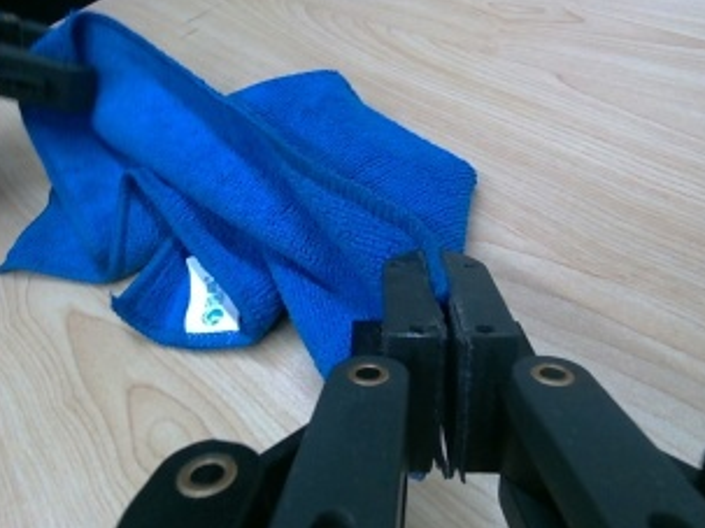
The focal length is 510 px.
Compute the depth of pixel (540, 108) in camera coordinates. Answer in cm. ~22.6 cm.
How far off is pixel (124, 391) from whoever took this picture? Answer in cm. ~18.6 cm.
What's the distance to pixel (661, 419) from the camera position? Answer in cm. ~13.2 cm.
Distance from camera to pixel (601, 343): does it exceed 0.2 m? No.
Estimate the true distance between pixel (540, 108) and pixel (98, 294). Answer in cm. ~21.2 cm.
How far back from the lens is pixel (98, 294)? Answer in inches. ~8.8 in.
